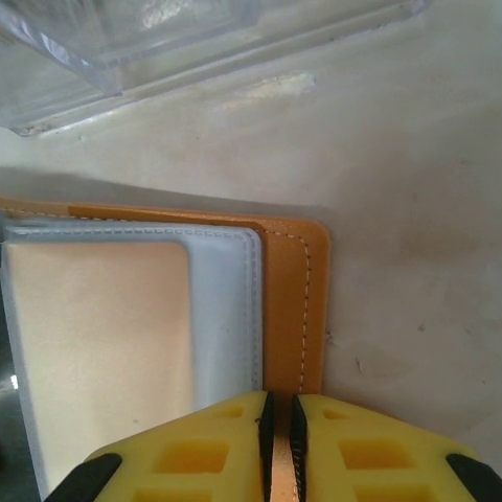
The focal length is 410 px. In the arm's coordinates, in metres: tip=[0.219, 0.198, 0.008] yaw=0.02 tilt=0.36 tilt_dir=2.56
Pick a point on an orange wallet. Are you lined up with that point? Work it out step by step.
Orange wallet: at (289, 303)
Going straight down, the gripper lands at: (286, 410)
Offset right in the image ≈ 0.002 m
Offset up in the image ≈ 0.027 m
Image right, in the arm's axes = (cos(yaw), sin(yaw)) = (cos(0.02), sin(0.02)) = (1.000, 0.020)
Image up, in the arm's axes = (-sin(yaw), cos(yaw)) = (-0.020, 1.000)
Move = offset right × image right + offset up × image up = 0.002 × (1.000, 0.020) + 0.027 × (-0.020, 1.000) = (0.001, 0.027) m
New position = tip + move = (0.219, 0.198) + (0.001, 0.027) = (0.220, 0.225) m
Distance to move = √(0.001² + 0.027²) = 0.027 m
Lined up (within 0.02 m)? 0.027 ≥ 0.02, so no
